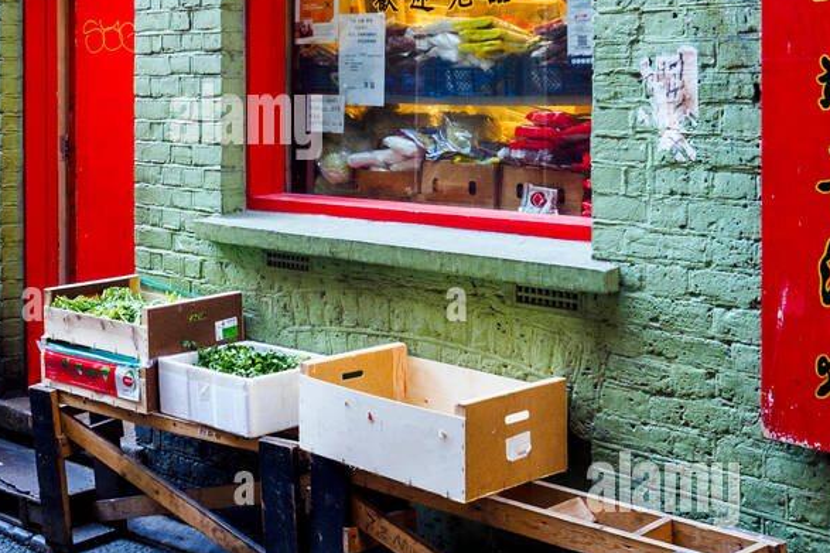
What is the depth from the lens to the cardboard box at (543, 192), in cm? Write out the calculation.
Edge pixels: (500, 187), (588, 193)
True size across the view ≈ 33.3 cm
Apparent size = √((588 − 500)² + (193 − 187)²) = 88 px
Focal length ≈ 1240 px
Depth = focal length × true size ÷ apparent size = 1240 × 33.3 ÷ 88 = 469.2 cm
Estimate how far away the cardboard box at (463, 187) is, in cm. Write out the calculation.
Edge pixels: (420, 181), (497, 186)
True size across the view ≈ 30.9 cm
Apparent size = √((497 − 420)² + (186 − 181)²) = 77 px
Depth = focal length × true size ÷ apparent size = 1240 × 30.9 ÷ 77 = 497.6 cm
